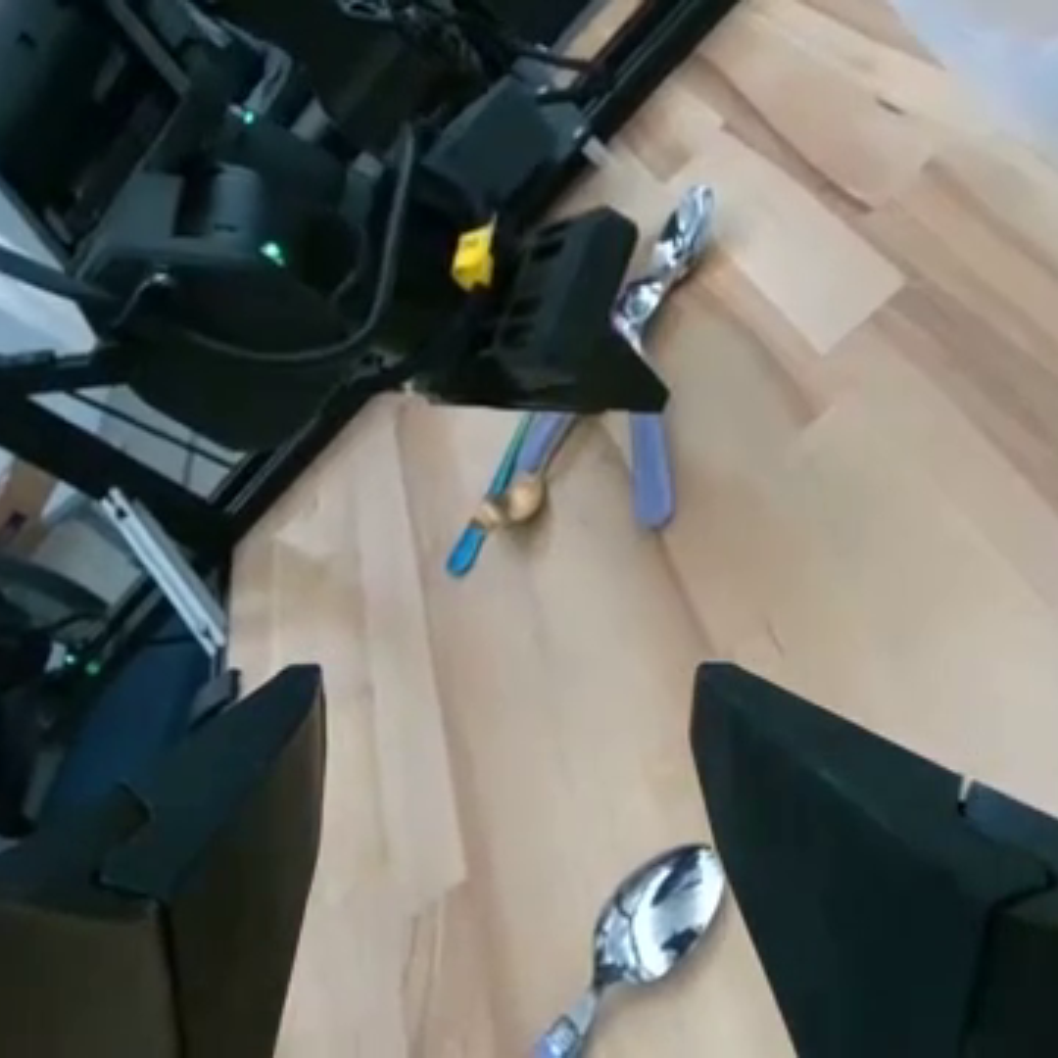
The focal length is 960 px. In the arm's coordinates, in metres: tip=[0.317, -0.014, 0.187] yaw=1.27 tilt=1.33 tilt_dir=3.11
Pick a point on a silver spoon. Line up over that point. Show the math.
Silver spoon: pixel (659, 912)
Going straight down, the gripper lands: right of the image
Offset right in the image ≈ -0.110 m
Offset up in the image ≈ 0.081 m
Image right, in the arm's axes = (cos(yaw), sin(yaw)) = (cos(1.27), sin(1.27)) = (0.296, 0.955)
Image up, in the arm's axes = (-sin(yaw), cos(yaw)) = (-0.955, 0.296)
Move = offset right · image right + offset up · image up = -0.110 · (0.296, 0.955) + 0.081 · (-0.955, 0.296) = (-0.110, -0.081) m
New position = tip + move = (0.317, -0.014) + (-0.110, -0.081) = (0.207, -0.095) m
Distance to move = √((-0.110)² + (-0.081)²) = 0.137 m
Lined up before the move (within 0.02 m)? 0.137 ≥ 0.02, so no
